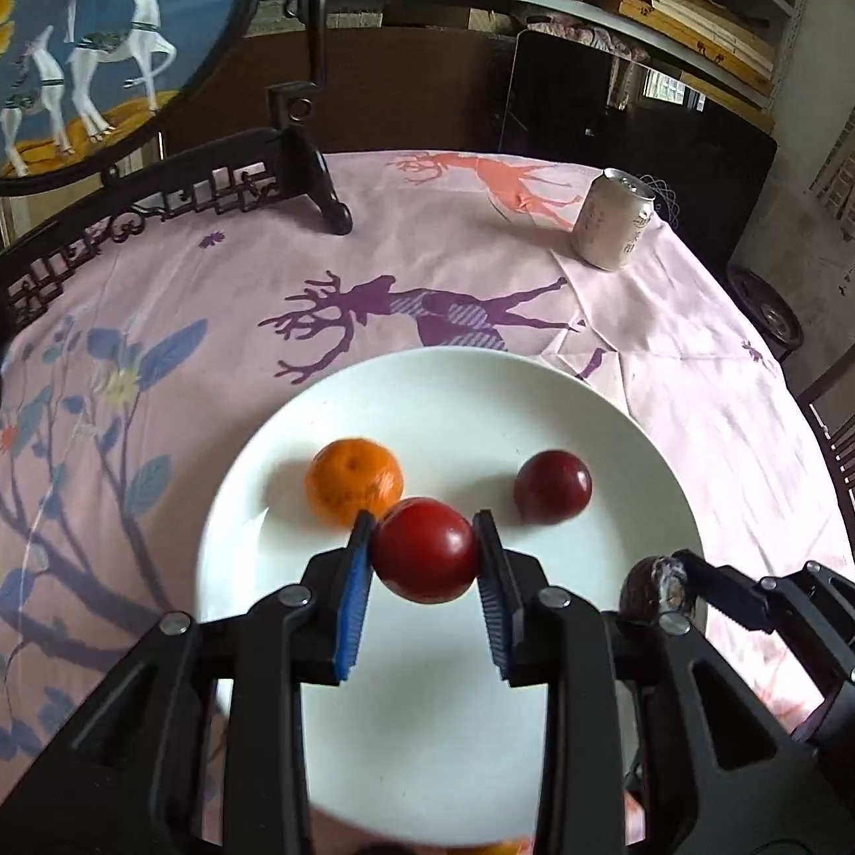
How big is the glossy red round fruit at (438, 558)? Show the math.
Actual size ≈ 3.0 cm
Opposite edges: (378, 524), (473, 578)
Size in the image = √((473 − 378)² + (578 − 524)²) = 109 px
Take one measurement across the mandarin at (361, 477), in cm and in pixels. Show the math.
Actual size ≈ 4.5 cm
Opposite edges: (306, 496), (399, 465)
Size in the image = √((399 − 306)² + (496 − 465)²) = 98 px
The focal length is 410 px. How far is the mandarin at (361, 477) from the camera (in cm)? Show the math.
Depth = focal length × actual size ÷ size in the image = 410 × 4.5 ÷ 98 = 18.8 cm
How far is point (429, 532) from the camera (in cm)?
10.2
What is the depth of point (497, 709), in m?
0.156
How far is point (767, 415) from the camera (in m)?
0.269
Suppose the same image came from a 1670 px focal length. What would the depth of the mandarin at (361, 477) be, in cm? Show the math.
Depth = focal length × actual size ÷ size in the image = 1670 × 4.5 ÷ 98 = 76.7 cm
